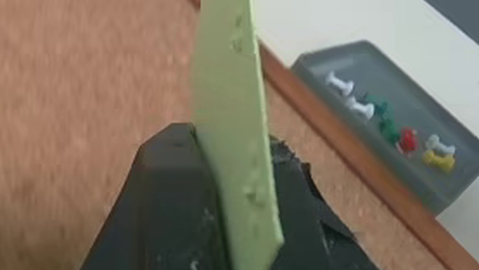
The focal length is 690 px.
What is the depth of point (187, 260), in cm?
6.4
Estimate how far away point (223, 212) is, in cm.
7.2
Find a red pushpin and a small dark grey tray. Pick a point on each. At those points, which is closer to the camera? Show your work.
Red pushpin: pixel (412, 142), depth ≈ 31.6 cm
Small dark grey tray: pixel (358, 63), depth ≈ 36.1 cm
Compare the depths: 31.6 < 36.1
Closer: red pushpin
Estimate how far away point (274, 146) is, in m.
0.08
